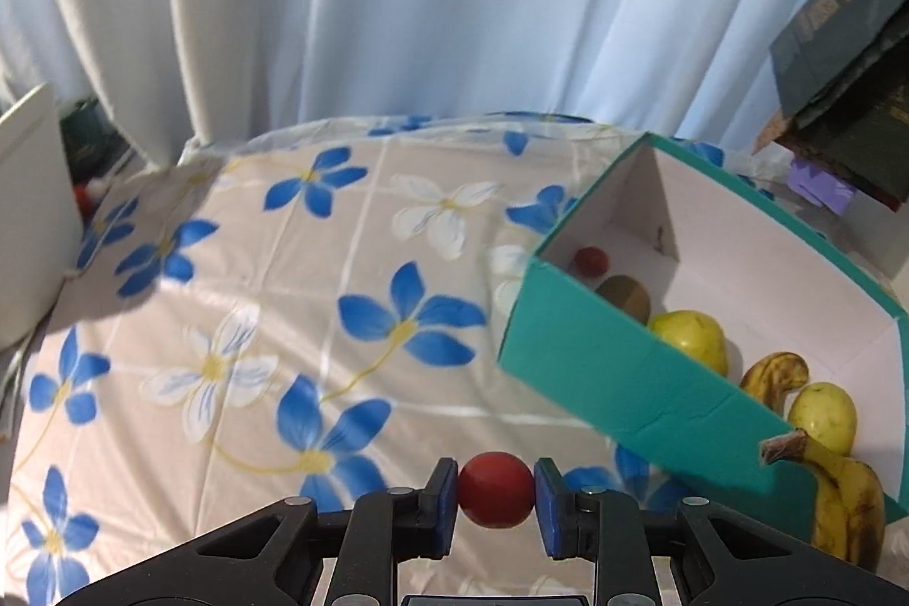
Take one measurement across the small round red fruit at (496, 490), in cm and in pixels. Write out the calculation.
True size: about 2.5 cm
Endpoints: (496, 452), (496, 529)
Apparent size = 529 - 452 = 77 px
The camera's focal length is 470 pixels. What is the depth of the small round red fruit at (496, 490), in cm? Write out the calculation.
Depth = focal length * true size / apparent size = 470 * 2.5 / 77 = 15.3 cm
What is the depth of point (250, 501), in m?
0.250
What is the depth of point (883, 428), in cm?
26.2
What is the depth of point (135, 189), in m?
0.372
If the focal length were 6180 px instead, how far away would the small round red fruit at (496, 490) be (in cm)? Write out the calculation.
Depth = focal length * true size / apparent size = 6180 * 2.5 / 77 = 200.6 cm
